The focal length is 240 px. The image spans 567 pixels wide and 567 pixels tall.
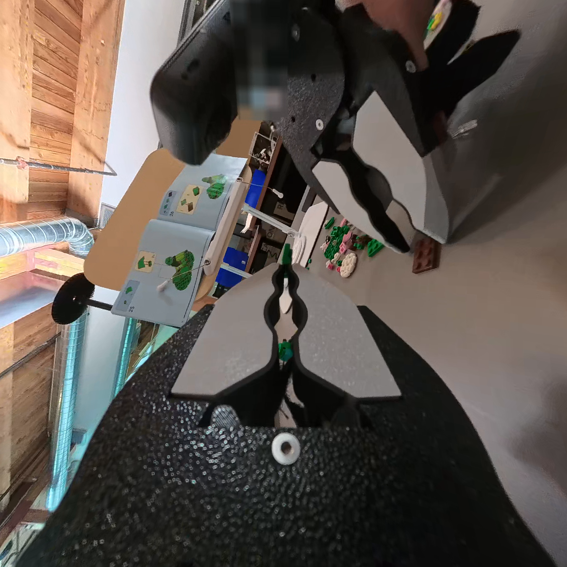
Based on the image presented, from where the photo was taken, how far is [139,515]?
41 mm

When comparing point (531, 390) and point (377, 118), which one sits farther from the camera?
point (377, 118)

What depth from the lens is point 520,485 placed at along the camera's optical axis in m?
0.082

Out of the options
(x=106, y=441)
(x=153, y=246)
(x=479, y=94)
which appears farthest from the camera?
(x=153, y=246)

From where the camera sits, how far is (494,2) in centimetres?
17.5

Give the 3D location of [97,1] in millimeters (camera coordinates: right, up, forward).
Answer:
(-2169, 3289, 2776)

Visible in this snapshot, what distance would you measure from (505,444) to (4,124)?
3646 millimetres

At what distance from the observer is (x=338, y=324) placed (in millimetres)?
86

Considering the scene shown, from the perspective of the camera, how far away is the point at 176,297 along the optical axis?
400 millimetres

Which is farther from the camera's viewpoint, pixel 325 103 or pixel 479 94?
pixel 479 94

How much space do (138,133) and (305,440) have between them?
173.90 inches

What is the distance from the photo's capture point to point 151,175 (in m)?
0.495

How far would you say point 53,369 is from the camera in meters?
4.025

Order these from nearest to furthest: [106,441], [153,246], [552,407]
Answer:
[106,441], [552,407], [153,246]

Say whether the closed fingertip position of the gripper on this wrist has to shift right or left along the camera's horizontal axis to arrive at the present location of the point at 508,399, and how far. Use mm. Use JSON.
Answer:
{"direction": "right", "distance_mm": 88}

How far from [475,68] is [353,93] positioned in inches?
2.32

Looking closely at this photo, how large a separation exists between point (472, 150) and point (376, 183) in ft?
0.189

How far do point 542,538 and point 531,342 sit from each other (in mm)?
61

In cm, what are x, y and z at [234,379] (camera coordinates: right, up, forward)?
(-1.4, -2.7, 6.7)

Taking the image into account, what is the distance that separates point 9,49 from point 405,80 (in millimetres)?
3516

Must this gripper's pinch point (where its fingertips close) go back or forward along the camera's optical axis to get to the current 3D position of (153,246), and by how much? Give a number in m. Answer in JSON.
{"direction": "forward", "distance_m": 0.284}

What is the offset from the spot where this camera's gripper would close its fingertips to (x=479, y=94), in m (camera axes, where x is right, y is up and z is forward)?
(0.132, 0.118, 0.016)

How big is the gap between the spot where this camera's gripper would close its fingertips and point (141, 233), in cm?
40.6

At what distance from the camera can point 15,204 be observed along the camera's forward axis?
7.816 feet

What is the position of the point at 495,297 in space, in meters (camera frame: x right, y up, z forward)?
(0.098, -0.007, 0.109)

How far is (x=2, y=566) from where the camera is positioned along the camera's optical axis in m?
3.701
